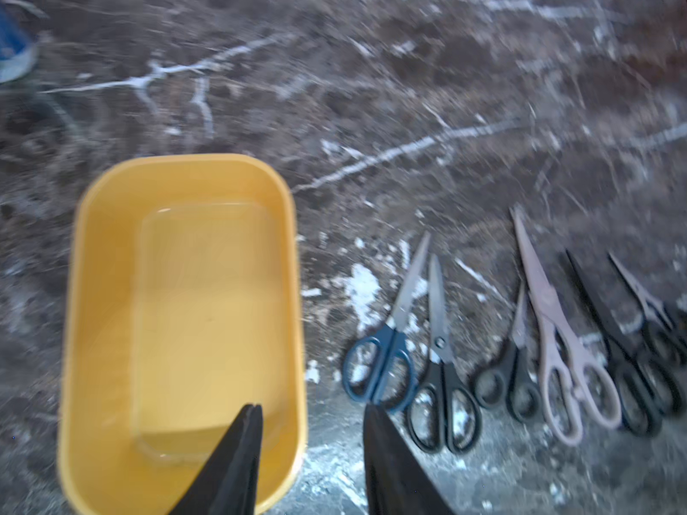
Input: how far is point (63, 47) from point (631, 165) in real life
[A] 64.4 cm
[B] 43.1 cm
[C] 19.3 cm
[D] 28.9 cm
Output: A
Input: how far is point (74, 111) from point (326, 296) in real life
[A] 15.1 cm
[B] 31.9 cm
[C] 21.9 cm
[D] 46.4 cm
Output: B
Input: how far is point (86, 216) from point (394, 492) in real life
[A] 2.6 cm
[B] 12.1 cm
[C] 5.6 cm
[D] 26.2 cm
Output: D
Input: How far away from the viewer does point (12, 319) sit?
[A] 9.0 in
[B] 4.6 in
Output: A
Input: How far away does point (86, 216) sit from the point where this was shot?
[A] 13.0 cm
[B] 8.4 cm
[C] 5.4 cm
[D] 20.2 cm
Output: D
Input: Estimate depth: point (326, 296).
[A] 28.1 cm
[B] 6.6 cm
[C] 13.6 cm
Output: A
